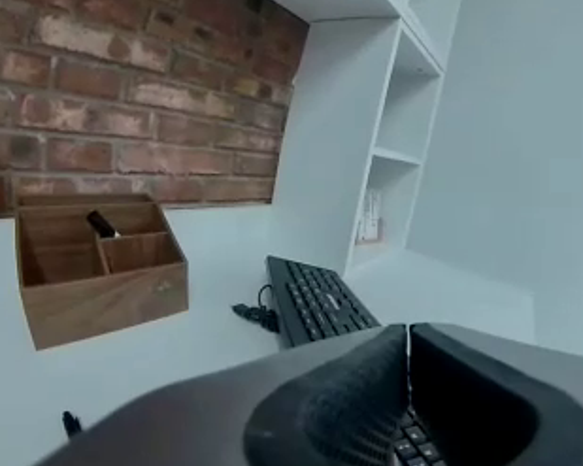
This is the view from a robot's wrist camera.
Input: Say which is nearer to the lens: the keyboard at (316,300) or pixel (363,48).
Output: keyboard at (316,300)
Input: Estimate depth: pixel (274,85). I need it in millimetres. Digits only.
Output: 667
Input: Depth reading at pixel (408,185)? I need it in millimetres. Digits only.
Output: 715
